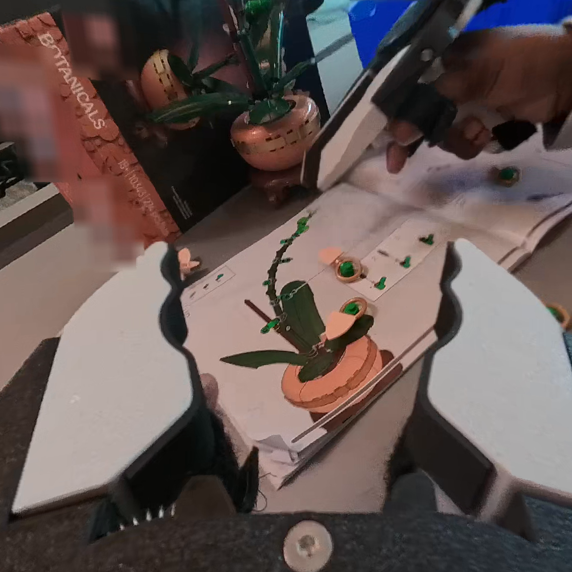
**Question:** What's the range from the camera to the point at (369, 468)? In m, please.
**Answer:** Depth: 0.182 m.

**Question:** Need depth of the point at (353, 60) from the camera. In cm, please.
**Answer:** 65.0 cm, roughly.

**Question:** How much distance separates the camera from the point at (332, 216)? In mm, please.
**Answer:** Somewhere near 333 mm.

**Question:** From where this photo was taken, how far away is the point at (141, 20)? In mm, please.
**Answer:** Its depth is about 312 mm.

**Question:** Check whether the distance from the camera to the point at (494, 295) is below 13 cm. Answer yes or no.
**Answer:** Yes

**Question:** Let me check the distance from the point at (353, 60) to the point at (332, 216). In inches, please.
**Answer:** Around 17.9 in, point to point.

